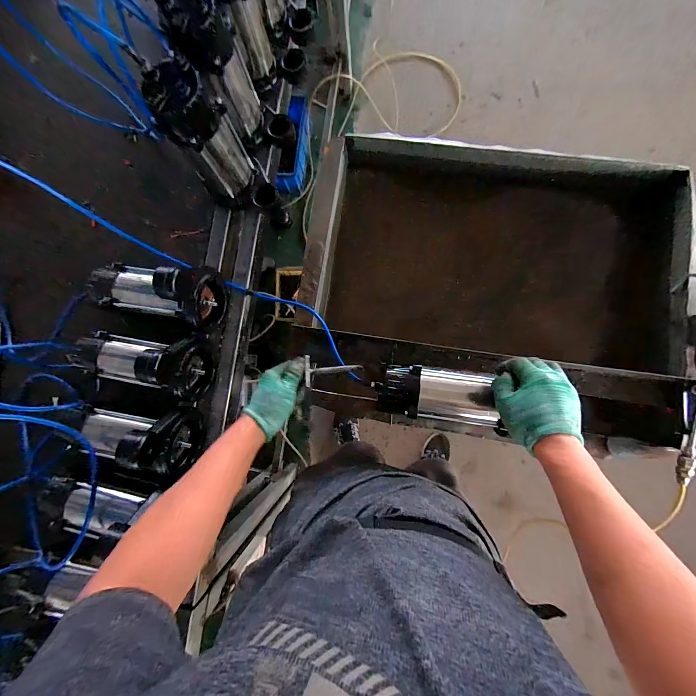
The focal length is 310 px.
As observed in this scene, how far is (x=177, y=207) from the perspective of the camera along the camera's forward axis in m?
0.687

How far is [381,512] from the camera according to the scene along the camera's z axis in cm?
39.1

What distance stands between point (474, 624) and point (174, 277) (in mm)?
563

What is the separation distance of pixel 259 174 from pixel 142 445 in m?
0.546

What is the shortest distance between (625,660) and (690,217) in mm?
745

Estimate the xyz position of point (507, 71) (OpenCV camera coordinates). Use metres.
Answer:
(0.732, -1.265, 1.425)

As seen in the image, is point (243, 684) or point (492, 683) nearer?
point (243, 684)

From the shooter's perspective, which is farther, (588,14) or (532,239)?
(588,14)

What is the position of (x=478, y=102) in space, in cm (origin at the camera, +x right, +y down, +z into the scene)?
(63.2, -118.4, 150.0)

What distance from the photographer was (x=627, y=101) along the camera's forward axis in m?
1.462

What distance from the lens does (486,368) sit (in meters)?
0.577

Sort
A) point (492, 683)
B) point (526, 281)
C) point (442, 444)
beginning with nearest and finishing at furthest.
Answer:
point (492, 683) < point (526, 281) < point (442, 444)

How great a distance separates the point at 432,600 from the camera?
0.269 metres

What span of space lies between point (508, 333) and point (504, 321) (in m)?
0.032

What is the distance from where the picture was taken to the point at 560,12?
1.473m

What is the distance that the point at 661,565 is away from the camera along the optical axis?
10.83 inches

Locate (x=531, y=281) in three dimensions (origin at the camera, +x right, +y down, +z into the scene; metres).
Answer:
(0.441, -0.160, 0.748)

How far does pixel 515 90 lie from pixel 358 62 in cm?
76.8

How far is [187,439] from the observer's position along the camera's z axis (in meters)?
0.594

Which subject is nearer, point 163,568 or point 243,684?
point 243,684

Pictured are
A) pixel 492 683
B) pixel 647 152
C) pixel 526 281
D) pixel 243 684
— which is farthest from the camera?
pixel 647 152

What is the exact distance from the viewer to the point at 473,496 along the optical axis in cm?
126.7

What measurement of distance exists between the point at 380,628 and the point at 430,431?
3.657 ft
